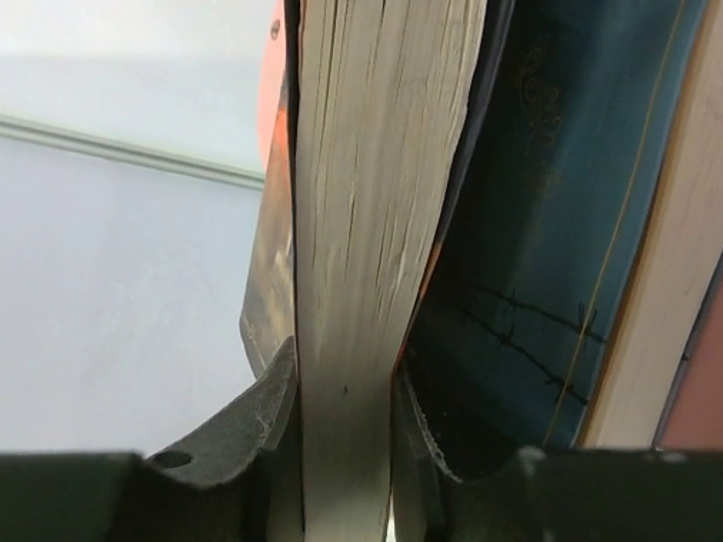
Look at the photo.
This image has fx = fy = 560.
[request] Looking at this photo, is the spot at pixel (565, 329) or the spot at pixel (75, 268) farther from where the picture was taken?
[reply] spot at pixel (75, 268)
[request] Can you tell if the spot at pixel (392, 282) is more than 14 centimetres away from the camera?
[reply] No
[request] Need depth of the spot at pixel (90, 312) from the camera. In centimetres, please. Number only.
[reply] 98
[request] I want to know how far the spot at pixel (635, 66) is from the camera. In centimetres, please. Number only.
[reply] 10
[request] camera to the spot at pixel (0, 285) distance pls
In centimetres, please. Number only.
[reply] 91
